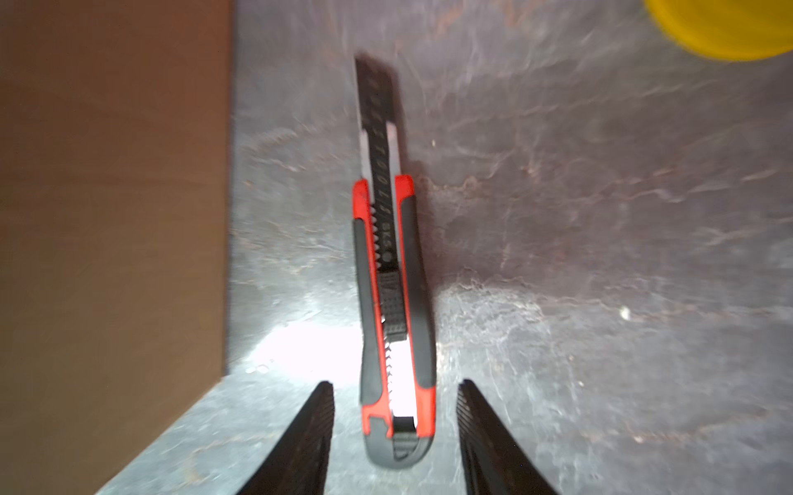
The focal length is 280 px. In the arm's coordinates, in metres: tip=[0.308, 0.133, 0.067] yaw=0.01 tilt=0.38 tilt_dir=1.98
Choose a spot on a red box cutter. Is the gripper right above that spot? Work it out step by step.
Red box cutter: at (397, 363)
Spot straight below the gripper: (401, 339)
Gap right in the image ≈ -0.002 m
Gap up in the image ≈ -0.013 m
Image right, in the arm's axes = (cos(yaw), sin(yaw)) = (cos(0.01), sin(0.01)) = (1.000, 0.010)
Image up, in the arm's axes = (-sin(yaw), cos(yaw)) = (-0.010, 1.000)
Move = gap right * image right + gap up * image up = -0.002 * (1.000, 0.010) + (-0.013) * (-0.010, 1.000) = (-0.002, -0.013) m
Target = tip + move = (0.308, 0.133) + (-0.002, -0.013) = (0.306, 0.120) m
Distance to move = sqrt((-0.002)^2 + (-0.013)^2) = 0.013 m
Lined up (within 0.02 m)? 0.013 < 0.02, so yes
